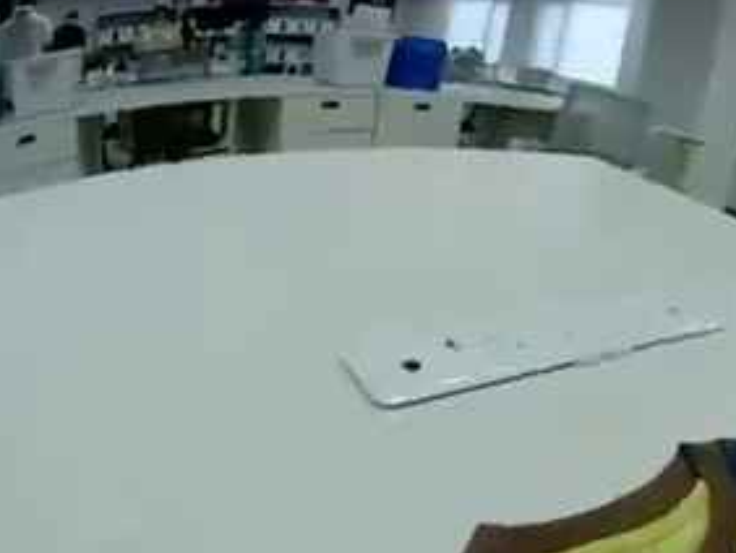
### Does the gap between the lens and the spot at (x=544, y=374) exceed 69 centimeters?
No.

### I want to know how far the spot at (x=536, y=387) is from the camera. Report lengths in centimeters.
29.0

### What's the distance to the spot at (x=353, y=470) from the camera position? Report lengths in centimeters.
22.7

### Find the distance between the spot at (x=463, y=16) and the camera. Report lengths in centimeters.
664.5

